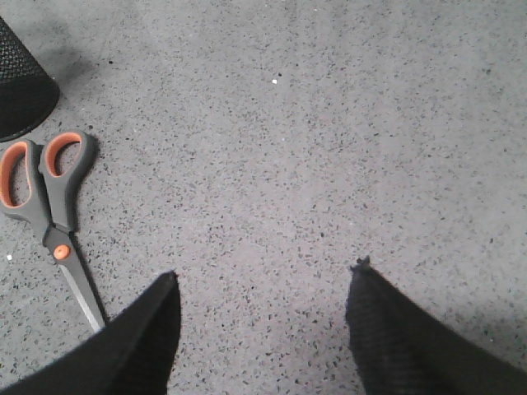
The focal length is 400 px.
how far is the scissors off the gripper centerline, left or right? A rough figure will do.
15 centimetres to the left
If the hand keeps moving straight where it points, how far until the fingertips are level with the scissors? A rough figure will do.
17 centimetres
